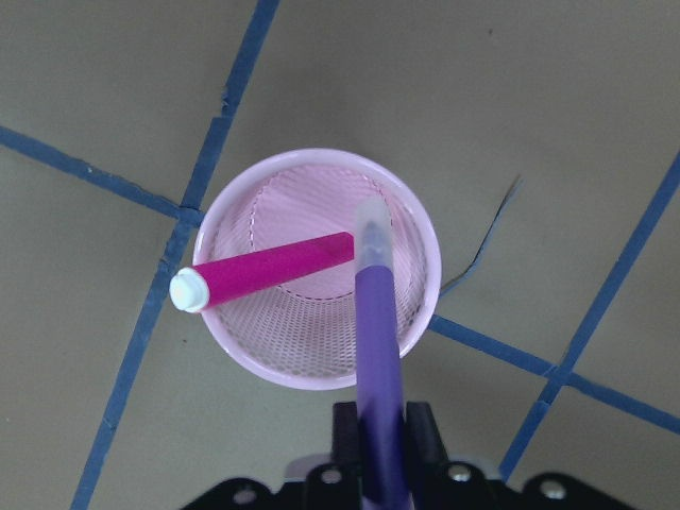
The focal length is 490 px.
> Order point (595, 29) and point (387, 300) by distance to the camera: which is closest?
point (387, 300)
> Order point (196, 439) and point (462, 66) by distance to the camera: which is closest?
point (462, 66)
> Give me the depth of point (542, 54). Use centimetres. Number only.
25.6
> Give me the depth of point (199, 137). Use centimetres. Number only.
25.9
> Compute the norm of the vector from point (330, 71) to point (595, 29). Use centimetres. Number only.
13.9
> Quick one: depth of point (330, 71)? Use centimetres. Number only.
25.4
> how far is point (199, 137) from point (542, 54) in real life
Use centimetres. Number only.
18.5
